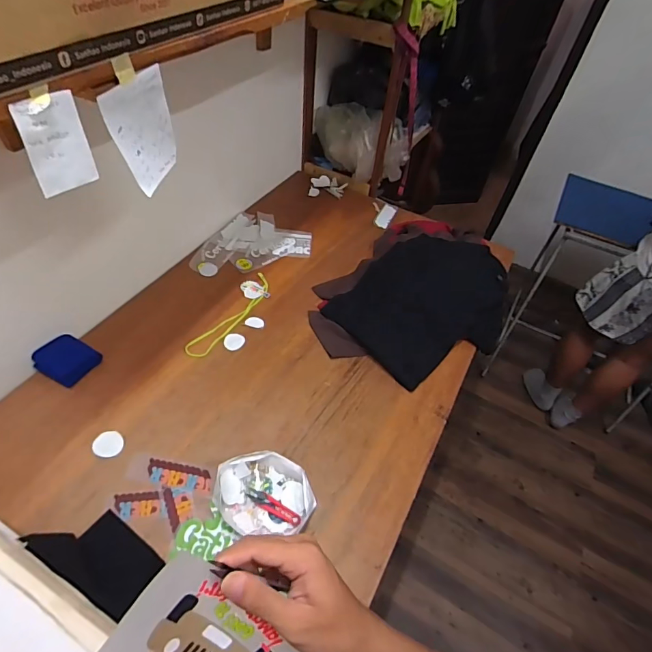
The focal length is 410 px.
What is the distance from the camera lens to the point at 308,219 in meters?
1.49

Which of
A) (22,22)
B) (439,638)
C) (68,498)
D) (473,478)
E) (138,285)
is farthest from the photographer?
(473,478)

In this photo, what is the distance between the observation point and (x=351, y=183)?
1654 millimetres

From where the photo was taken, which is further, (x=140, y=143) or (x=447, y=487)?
(x=447, y=487)

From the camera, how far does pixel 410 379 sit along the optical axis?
1.05 metres

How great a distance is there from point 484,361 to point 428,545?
88.9 centimetres

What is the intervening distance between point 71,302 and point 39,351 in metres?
0.14

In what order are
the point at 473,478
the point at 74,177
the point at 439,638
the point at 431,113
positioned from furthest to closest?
the point at 431,113, the point at 473,478, the point at 439,638, the point at 74,177

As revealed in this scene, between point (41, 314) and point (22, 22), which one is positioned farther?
point (41, 314)

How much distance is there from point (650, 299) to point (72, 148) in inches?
62.76

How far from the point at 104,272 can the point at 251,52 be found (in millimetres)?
757

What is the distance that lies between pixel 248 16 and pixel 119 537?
0.96 meters

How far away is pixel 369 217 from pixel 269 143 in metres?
0.44

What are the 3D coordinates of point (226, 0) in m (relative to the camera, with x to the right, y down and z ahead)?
(-0.158, -0.511, 0.665)

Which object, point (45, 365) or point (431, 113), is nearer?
point (45, 365)

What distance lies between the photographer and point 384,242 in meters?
1.38

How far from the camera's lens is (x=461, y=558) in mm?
1535

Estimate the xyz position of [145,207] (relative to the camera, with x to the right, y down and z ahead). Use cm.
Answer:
(-46.2, -30.1, 104.7)

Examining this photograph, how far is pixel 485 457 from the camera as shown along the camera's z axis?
178.7 cm

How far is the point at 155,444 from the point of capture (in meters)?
0.87

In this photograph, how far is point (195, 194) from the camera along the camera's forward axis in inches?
48.54

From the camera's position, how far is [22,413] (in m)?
0.89

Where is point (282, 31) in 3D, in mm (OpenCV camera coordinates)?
(-134, -884, 1275)
